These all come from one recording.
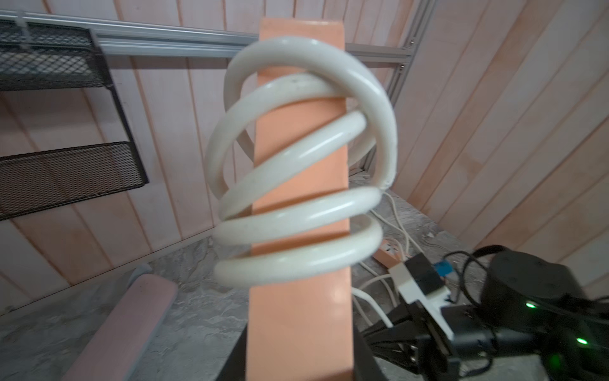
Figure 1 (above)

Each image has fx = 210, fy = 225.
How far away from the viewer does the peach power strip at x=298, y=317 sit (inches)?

2.4

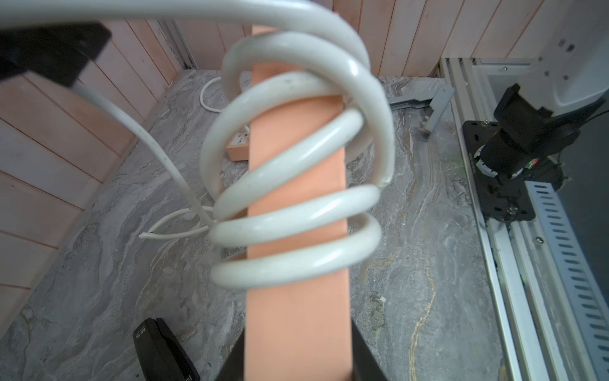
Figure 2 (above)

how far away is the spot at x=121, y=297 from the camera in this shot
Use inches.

13.0

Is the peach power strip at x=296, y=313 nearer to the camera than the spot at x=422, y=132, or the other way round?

peach power strip at x=296, y=313

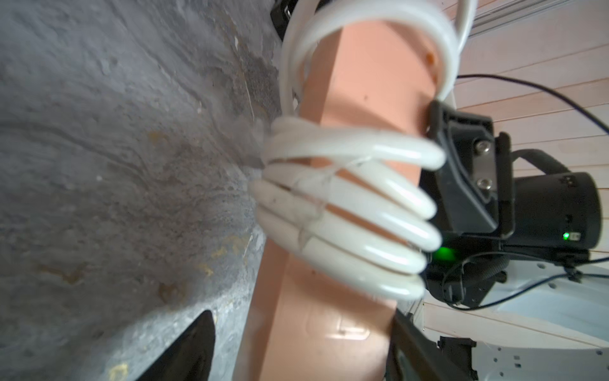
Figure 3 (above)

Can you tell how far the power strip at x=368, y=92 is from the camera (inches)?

2.6

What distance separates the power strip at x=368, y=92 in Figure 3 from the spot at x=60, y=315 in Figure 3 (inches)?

5.1

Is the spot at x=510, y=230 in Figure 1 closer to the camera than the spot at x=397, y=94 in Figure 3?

No.

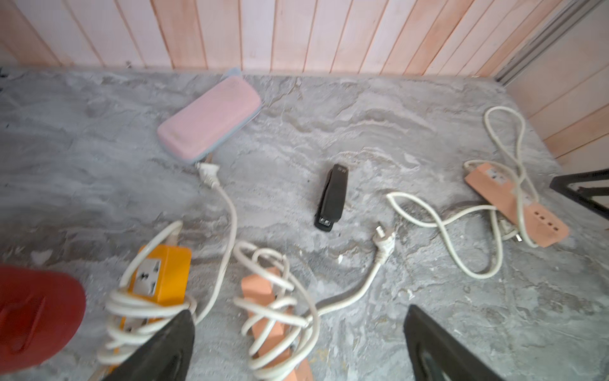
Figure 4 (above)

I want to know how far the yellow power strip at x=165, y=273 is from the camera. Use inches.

8.4

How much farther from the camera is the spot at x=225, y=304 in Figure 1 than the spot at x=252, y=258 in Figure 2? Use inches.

13.5

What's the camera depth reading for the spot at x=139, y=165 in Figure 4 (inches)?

12.4

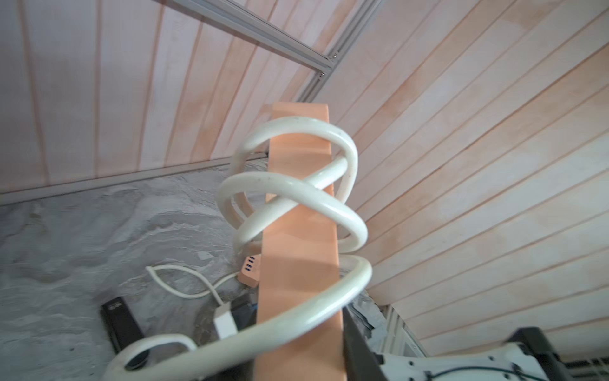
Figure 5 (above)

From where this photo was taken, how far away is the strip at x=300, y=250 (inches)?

3.2

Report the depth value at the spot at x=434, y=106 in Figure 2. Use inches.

17.1

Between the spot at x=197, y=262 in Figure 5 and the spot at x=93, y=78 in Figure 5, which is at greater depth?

spot at x=197, y=262 in Figure 5

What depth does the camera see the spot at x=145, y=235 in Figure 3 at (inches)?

3.9

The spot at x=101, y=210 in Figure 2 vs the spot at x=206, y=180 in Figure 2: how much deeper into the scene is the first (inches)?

13.0

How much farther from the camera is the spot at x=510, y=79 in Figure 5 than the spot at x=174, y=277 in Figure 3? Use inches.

15.6

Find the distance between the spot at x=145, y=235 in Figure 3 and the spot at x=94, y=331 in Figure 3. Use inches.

1.5

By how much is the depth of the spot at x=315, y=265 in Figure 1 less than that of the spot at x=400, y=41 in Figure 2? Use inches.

18.2

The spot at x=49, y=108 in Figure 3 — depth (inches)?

3.0

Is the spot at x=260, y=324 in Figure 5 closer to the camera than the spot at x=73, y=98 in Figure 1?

Yes.

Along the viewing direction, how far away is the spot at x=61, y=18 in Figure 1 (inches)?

8.1

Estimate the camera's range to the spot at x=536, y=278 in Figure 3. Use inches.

7.2

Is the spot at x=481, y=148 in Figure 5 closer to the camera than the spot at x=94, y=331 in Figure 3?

No.

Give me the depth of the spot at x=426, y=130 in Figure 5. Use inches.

24.1

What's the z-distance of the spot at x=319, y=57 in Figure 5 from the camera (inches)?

24.0

